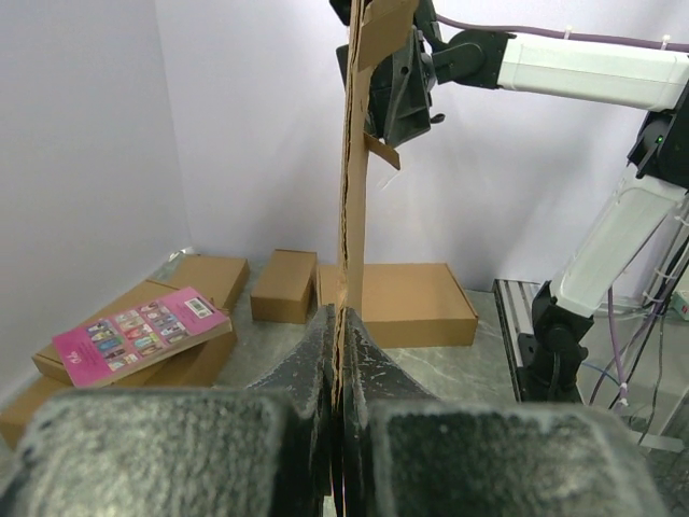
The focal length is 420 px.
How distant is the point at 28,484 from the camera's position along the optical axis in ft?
0.108

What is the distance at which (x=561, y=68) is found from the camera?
1.439 ft

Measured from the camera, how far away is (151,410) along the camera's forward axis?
0.121ft

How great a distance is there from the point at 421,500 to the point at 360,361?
60mm

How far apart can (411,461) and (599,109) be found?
2.862ft

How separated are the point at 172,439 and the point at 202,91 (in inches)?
36.16

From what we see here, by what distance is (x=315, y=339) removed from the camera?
0.363ft

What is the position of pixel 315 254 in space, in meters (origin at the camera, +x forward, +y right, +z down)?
(0.880, -0.057, -0.014)

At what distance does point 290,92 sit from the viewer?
2.655ft

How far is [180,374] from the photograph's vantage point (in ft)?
1.823

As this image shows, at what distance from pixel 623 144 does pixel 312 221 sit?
2.007 feet

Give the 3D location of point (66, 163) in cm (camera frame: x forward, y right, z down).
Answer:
(64.0, -42.5, -15.0)

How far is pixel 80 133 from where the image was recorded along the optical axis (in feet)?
2.154

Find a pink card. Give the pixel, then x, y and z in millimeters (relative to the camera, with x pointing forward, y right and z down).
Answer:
[141,335], at (562, -270, 99)

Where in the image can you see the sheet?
(354, 162)

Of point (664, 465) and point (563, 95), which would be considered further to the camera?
point (664, 465)

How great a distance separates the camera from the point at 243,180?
915mm

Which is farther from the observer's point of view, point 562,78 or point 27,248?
point 27,248

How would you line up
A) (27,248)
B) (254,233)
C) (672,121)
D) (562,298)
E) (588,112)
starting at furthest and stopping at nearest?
(254,233) → (588,112) → (27,248) → (562,298) → (672,121)
